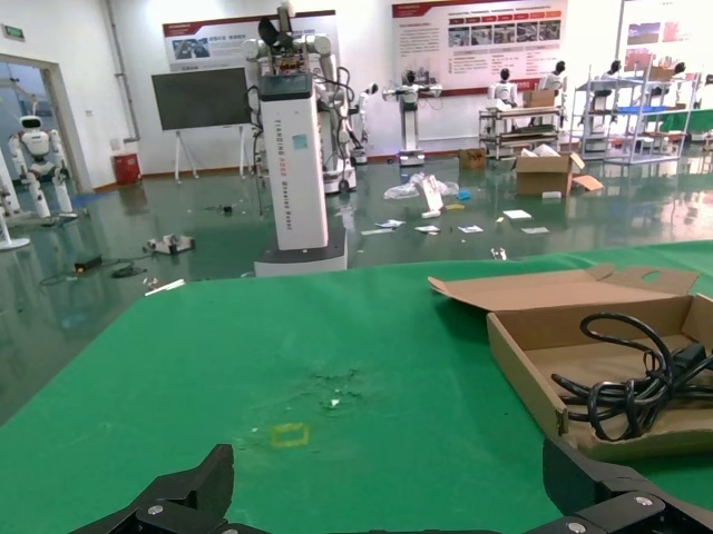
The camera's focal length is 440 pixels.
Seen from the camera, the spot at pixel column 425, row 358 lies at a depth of 52 centimeters.
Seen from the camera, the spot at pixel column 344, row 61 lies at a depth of 597 centimeters.
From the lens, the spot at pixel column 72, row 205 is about 526 centimeters away.
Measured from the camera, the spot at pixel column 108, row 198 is 568 centimeters away.
